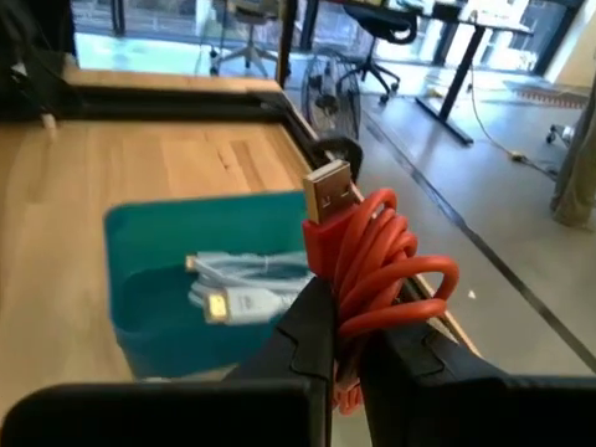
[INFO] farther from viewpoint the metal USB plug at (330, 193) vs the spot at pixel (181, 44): The spot at pixel (181, 44).
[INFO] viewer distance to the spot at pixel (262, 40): 3.06 m.
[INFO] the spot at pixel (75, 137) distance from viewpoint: 0.49 m.
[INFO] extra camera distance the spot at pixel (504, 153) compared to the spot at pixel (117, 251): 2.54 m.
